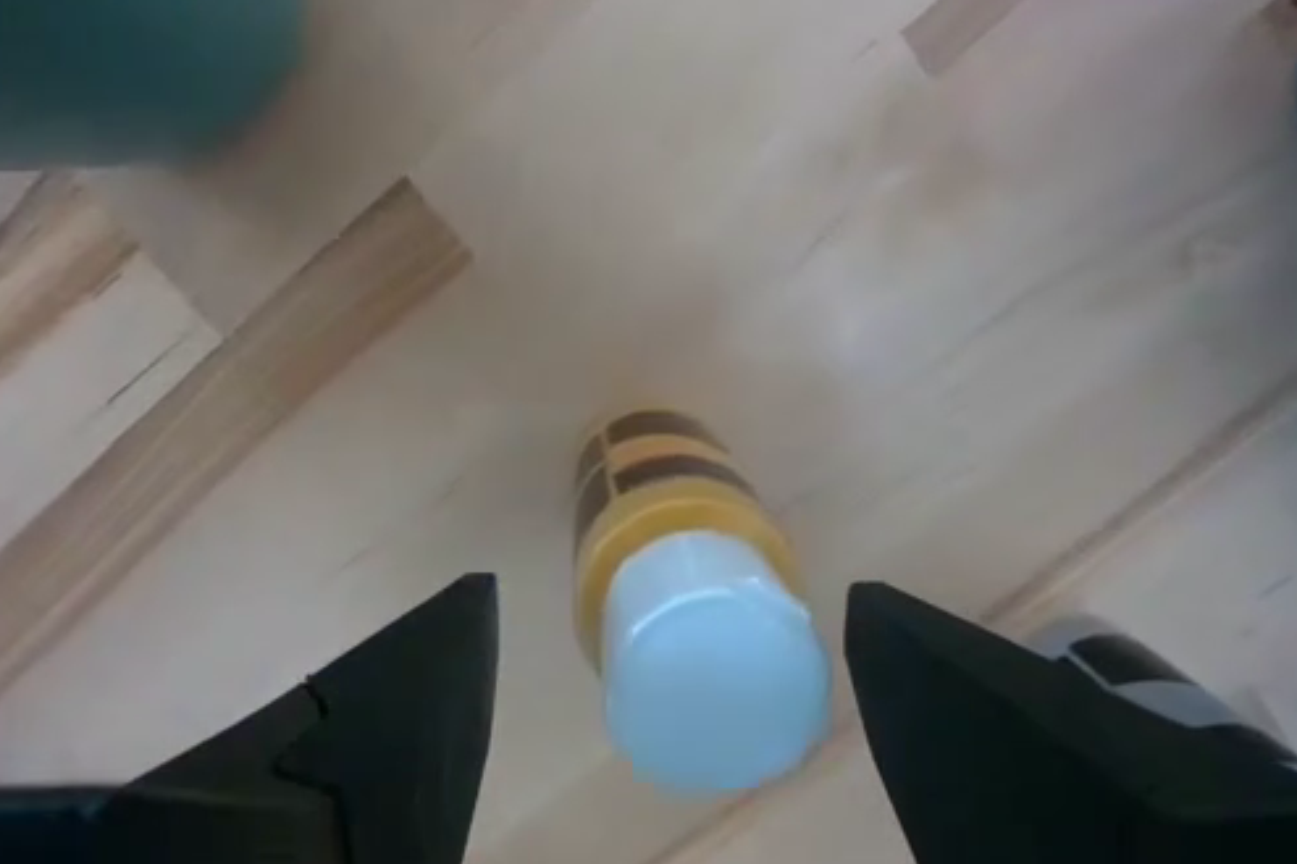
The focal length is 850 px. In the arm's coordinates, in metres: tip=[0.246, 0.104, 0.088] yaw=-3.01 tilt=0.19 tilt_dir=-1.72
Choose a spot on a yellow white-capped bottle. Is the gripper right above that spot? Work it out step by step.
Yellow white-capped bottle: pixel (689, 602)
Spot straight below the gripper: (676, 613)
Gap right in the image ≈ 0.000 m
Gap up in the image ≈ 0.005 m
Image right, in the arm's axes = (cos(yaw), sin(yaw)) = (cos(-3.01), sin(-3.01)) = (-0.991, -0.131)
Image up, in the arm's axes = (-sin(yaw), cos(yaw)) = (0.131, -0.991)
Move = gap right * image right + gap up * image up = 0.000 * (-0.991, -0.131) + 0.005 * (0.131, -0.991) = (0.001, -0.005) m
Goal = tip + move = (0.246, 0.104) + (0.001, -0.005) = (0.247, 0.099) m
Distance to move = sqrt(0.001^2 + (-0.005)^2) = 0.005 m
Lined up (within 0.02 m)? 0.005 < 0.02, so yes
